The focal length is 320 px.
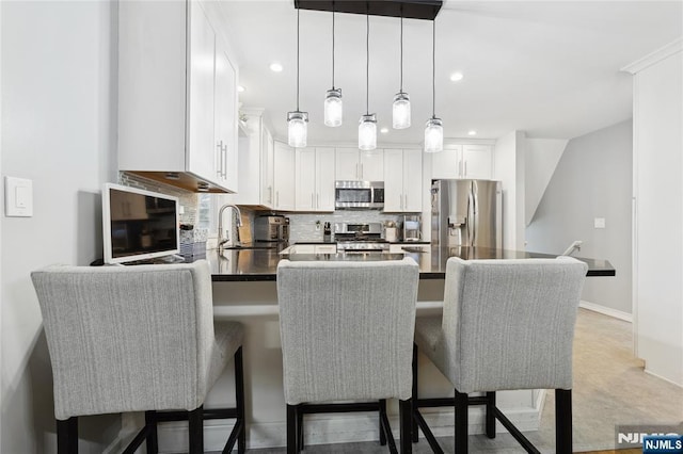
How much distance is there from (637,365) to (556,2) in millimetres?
2824

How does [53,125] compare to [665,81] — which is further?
[665,81]

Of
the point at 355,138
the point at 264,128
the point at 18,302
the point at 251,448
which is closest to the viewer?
the point at 18,302

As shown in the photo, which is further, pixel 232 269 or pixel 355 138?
pixel 355 138

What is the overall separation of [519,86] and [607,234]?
253 centimetres

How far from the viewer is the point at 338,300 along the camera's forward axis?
1.00 metres

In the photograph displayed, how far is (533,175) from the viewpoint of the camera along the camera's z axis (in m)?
4.73

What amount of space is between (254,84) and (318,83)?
0.56 meters

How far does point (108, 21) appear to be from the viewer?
1.42m

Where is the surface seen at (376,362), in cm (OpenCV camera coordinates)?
(12, 46, 107)

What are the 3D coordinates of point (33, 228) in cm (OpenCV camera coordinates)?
(-102, 1, 104)

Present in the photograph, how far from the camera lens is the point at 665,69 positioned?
7.55 feet

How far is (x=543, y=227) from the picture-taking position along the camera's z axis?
5078 millimetres

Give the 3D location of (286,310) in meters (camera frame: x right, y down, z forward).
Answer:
(-0.18, 0.27, 1.01)

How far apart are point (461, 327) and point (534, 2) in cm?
187

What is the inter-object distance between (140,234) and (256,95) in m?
2.01

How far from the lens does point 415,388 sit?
1.61 metres

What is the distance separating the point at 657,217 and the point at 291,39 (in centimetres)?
294

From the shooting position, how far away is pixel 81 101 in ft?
4.12

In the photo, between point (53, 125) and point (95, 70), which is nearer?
point (53, 125)

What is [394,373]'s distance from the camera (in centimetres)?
108

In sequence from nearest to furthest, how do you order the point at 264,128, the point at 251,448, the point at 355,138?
the point at 251,448, the point at 264,128, the point at 355,138

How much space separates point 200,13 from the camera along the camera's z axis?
158 centimetres
